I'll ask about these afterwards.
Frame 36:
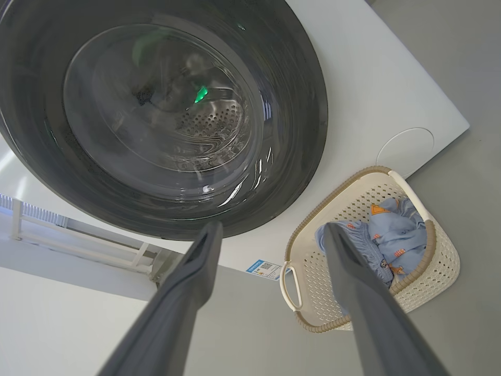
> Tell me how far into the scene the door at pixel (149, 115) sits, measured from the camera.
approximately 44.3 centimetres
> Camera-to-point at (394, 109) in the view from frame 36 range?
approximately 39.7 centimetres
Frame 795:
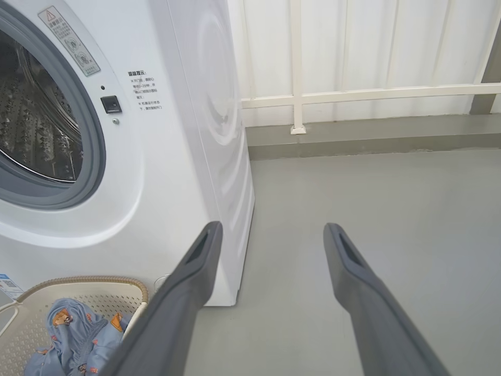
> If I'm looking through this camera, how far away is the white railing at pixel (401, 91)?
approximately 99.7 centimetres
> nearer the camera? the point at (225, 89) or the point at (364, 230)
the point at (225, 89)
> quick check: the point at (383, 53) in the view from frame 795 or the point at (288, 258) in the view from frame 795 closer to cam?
the point at (288, 258) in the view from frame 795
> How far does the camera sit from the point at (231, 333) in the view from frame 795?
approximately 52.4 centimetres
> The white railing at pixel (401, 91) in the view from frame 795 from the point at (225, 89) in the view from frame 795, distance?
approximately 82.3 centimetres
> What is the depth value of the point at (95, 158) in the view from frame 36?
approximately 44.8 centimetres
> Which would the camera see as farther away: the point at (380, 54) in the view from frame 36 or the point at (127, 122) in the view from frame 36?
the point at (127, 122) in the view from frame 36
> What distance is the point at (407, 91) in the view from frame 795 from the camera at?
approximately 99.3 centimetres
